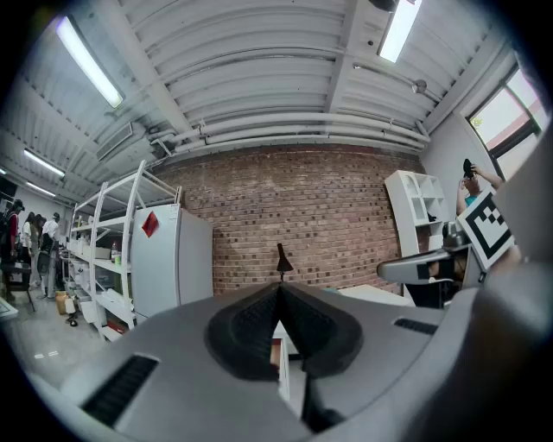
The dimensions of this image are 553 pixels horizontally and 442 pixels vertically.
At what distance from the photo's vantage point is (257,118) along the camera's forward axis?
3.751 feet

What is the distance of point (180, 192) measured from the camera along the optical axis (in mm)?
1348

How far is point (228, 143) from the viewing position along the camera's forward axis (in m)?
1.377

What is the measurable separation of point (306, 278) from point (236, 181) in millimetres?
1302

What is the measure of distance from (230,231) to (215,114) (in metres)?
1.498

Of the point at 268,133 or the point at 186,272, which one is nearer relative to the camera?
the point at 186,272

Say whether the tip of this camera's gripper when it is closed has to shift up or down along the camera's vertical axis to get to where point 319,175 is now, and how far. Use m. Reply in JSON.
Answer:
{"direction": "up", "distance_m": 0.588}

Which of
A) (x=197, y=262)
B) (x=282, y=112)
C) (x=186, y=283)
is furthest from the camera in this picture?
(x=282, y=112)

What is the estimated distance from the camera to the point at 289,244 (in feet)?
4.229

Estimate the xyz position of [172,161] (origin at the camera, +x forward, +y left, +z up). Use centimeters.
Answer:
(156.2, 160.0, 90.9)

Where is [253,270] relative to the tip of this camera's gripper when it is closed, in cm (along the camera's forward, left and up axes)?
(112.2, 24.9, -44.0)

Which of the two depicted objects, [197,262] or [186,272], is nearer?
[186,272]

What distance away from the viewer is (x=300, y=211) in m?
1.364

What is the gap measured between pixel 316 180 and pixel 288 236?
0.730 metres

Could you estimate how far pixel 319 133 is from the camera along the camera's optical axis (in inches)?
57.04

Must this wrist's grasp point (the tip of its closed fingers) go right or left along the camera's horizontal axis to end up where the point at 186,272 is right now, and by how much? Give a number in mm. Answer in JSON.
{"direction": "left", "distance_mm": 663}

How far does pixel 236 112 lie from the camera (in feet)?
4.402

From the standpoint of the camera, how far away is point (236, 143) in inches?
55.14

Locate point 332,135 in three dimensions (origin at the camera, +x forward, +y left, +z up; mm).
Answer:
(1420, -686, 1079)

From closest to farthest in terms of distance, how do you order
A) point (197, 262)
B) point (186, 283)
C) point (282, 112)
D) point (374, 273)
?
point (186, 283) → point (197, 262) → point (374, 273) → point (282, 112)

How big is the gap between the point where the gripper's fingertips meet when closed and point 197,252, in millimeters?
1102

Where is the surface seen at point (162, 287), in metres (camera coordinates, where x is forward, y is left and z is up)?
(0.639, 0.756, -0.436)

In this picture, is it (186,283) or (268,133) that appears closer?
(186,283)

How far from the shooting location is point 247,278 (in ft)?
3.985

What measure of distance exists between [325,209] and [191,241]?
4.264ft

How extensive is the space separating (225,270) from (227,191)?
34.41 inches

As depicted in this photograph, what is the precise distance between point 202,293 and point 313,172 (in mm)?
1683
